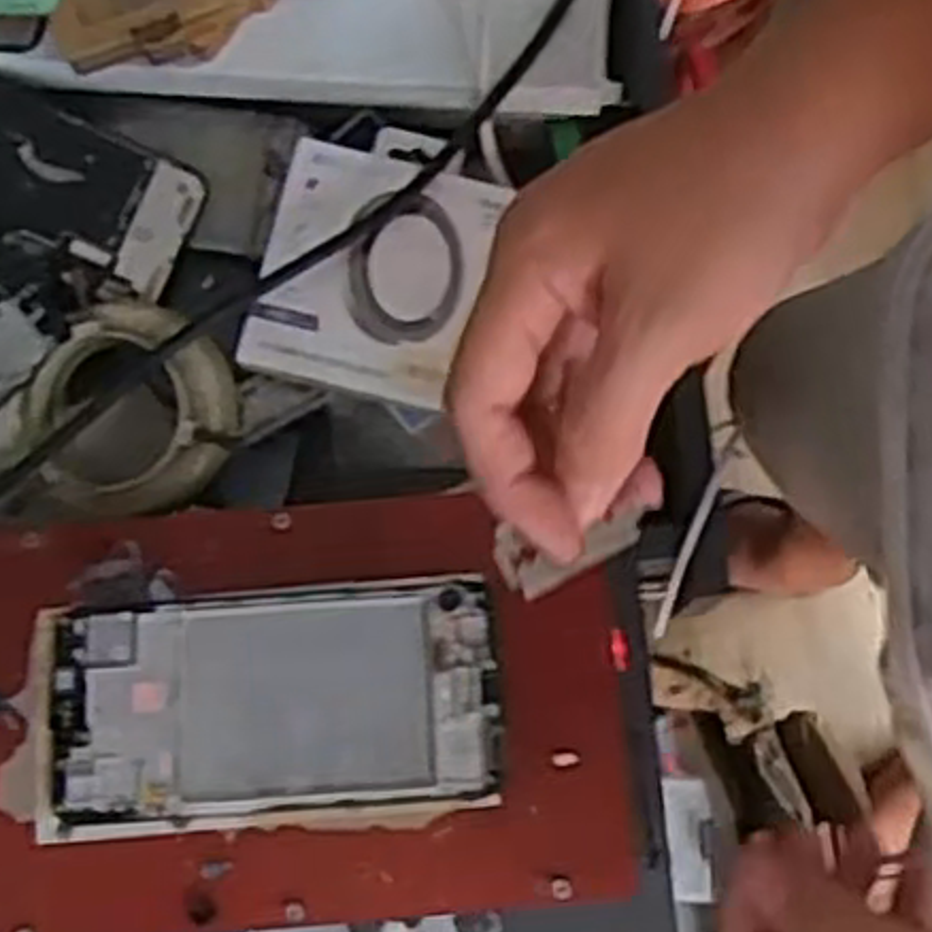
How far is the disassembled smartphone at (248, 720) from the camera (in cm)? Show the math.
Opposite edges: (48, 729), (496, 686)
Real span across the view ≈ 15.8 cm
Apparent span = √((496 − 48)² + (729 − 686)²) = 450 px
Focal length ≈ 1370 px
Distance from the camera = focal length × real span / apparent span = 1370 × 15.8 / 450 = 48.1 cm
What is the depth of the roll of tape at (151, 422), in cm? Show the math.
Opposite edges: (20, 407), (242, 407)
Real span across the view ≈ 9.6 cm
Apparent span = 242 − 20 = 222 px
Distance from the camera = focal length × real span / apparent span = 1370 × 9.6 / 222 = 59.2 cm
